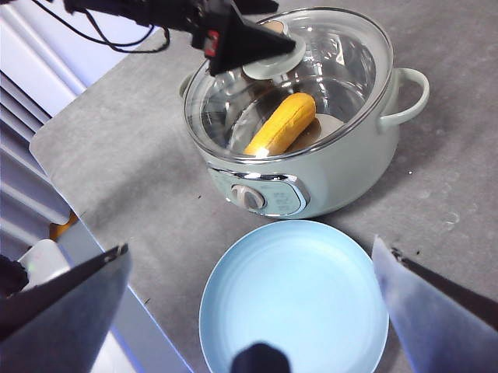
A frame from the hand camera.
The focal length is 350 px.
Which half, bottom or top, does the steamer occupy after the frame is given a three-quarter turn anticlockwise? bottom
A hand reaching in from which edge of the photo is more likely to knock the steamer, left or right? right
